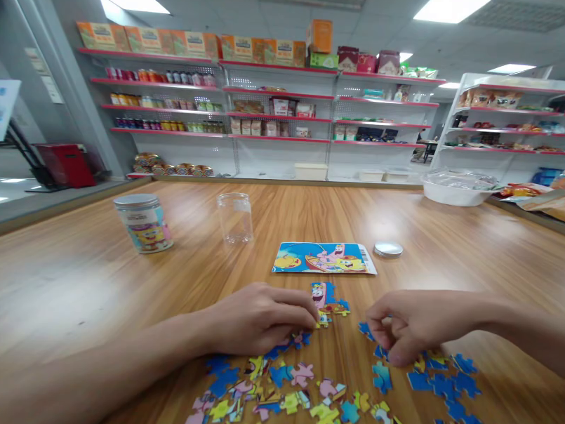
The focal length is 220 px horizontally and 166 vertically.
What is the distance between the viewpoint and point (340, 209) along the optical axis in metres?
0.601

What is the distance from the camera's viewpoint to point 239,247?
435 millimetres

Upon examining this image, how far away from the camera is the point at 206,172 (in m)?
3.068

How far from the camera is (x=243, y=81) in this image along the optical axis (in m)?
2.381

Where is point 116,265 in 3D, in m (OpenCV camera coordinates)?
(-0.259, 0.112, 0.415)

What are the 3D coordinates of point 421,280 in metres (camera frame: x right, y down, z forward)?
(0.218, 0.142, 0.313)

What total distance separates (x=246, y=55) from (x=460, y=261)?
111.31 inches

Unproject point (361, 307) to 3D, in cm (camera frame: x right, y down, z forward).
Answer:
(10.4, 16.5, 27.6)

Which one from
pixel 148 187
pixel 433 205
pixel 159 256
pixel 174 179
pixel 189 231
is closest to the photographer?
pixel 159 256

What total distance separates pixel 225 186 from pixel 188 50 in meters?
2.281

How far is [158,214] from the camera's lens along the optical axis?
411 mm

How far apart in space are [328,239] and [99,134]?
130.47 inches

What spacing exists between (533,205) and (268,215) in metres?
0.779

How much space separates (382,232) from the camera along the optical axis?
0.463 m

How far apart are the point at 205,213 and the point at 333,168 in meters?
2.509

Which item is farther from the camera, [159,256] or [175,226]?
[175,226]

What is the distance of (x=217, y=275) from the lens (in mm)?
362

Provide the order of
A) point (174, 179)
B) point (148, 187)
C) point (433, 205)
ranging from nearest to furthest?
point (433, 205) → point (148, 187) → point (174, 179)

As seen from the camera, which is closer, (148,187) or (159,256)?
(159,256)

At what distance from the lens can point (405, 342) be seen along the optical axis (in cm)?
19.4

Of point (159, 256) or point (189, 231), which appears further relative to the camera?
point (189, 231)

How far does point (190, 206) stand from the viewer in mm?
676

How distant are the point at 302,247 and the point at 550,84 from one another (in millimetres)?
3577
